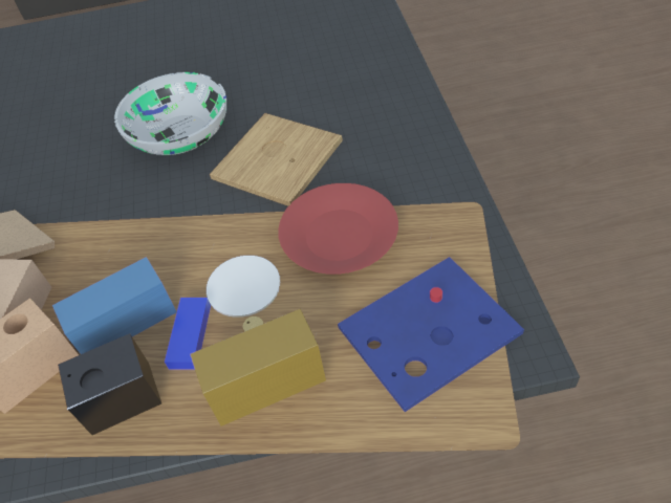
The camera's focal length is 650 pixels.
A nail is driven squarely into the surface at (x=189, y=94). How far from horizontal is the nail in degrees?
41
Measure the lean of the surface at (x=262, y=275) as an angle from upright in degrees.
90
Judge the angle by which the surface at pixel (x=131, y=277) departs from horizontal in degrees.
0
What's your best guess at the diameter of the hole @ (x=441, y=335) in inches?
1
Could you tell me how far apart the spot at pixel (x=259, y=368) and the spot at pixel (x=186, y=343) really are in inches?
6
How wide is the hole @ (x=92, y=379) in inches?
1
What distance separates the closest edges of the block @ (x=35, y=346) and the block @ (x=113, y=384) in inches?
2
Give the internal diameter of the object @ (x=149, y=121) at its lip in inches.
7
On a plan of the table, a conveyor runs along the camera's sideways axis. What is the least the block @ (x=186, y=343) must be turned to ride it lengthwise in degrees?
87
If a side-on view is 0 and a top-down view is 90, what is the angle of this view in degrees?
50
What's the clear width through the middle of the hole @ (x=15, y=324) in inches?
1
